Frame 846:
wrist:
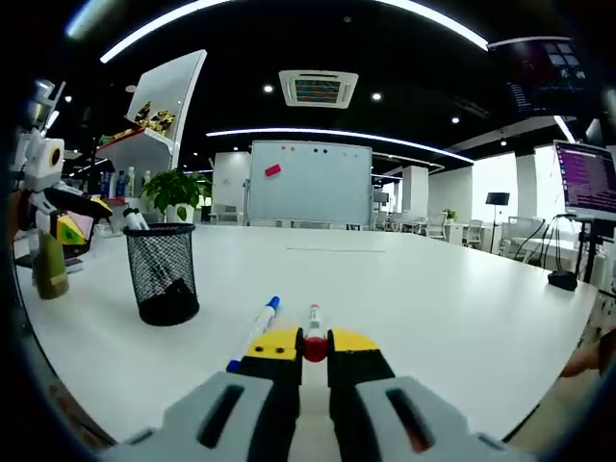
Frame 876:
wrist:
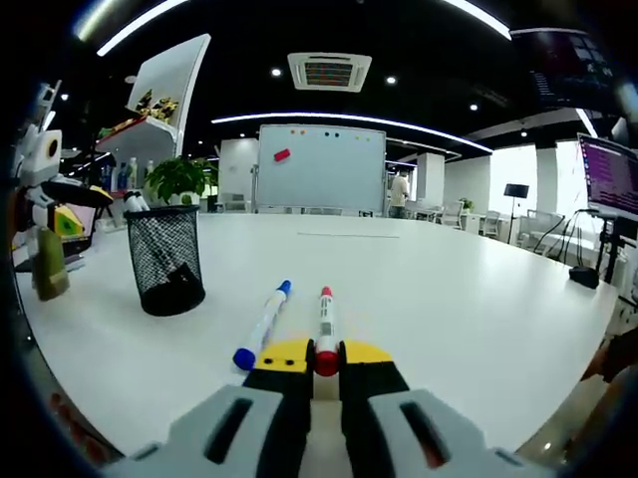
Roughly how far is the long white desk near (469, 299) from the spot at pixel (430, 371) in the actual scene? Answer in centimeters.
14.0 centimetres
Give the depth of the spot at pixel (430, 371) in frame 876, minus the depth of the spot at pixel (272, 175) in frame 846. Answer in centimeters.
-127.0 centimetres
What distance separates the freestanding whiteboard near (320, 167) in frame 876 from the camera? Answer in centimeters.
135.4 centimetres
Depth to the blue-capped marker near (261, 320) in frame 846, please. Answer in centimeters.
17.1 centimetres
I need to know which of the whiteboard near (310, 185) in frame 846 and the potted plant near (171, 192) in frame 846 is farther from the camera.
the whiteboard
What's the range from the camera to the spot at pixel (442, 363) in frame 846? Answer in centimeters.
11.7 centimetres
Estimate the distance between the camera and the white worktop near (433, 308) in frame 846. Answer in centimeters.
21.9 centimetres
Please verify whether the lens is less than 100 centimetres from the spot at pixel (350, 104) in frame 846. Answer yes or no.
no
